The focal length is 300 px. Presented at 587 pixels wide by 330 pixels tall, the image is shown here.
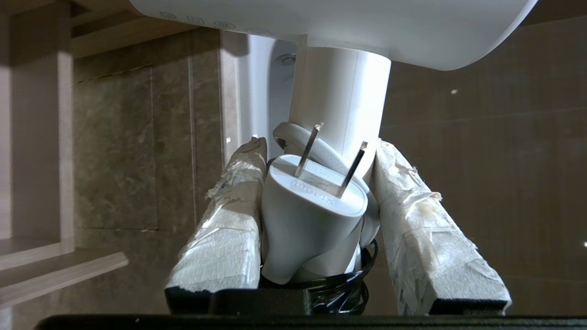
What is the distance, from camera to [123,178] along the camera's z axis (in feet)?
1.835

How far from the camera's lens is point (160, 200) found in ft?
1.729

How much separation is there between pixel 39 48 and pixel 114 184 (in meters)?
0.251

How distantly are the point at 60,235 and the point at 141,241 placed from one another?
0.414 ft

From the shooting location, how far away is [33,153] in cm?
46.4

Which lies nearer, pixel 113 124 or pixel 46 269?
pixel 46 269

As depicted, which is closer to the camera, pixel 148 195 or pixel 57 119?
pixel 57 119

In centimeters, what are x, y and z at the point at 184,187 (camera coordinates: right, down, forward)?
(-19.0, 3.7, 50.9)

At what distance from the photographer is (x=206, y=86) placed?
1.641 feet

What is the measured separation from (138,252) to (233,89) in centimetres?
34.7

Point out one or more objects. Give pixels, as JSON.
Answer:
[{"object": "white hair dryer", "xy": [341, 91]}]

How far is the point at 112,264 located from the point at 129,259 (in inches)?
5.12

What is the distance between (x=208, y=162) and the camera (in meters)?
0.493

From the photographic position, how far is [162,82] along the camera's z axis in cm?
53.1

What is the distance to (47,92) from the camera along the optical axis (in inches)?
17.82

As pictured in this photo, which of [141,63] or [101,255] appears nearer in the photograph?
[101,255]

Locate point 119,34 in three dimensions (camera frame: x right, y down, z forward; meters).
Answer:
(-0.304, -0.227, 0.510)

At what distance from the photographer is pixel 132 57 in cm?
55.6
